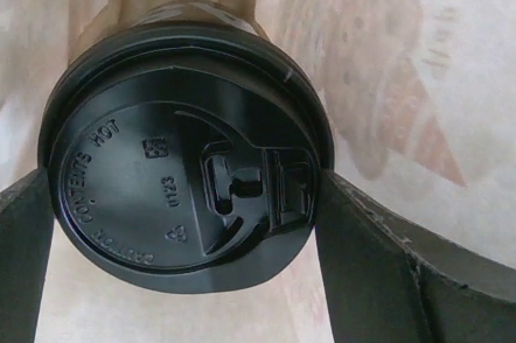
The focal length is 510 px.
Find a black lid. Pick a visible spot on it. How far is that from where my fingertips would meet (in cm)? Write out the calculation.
Where the fingertips would meet: pixel (186, 178), depth ≈ 14.9 cm
Black lid: pixel (187, 146), depth ≈ 13.2 cm
Forward = object depth − fingertip depth = 13.2 − 14.9 = -1.7 cm
Right of the fingertips ≈ 0.1 cm
Down from the fingertips ≈ -1.1 cm
Straight-line distance = √(forward² + right² + down²) = √((-1.7)² + 0.1² + (-1.1)²) = 2.0 cm
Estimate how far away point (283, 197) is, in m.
0.133
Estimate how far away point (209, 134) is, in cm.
13.1
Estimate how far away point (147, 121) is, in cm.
13.0
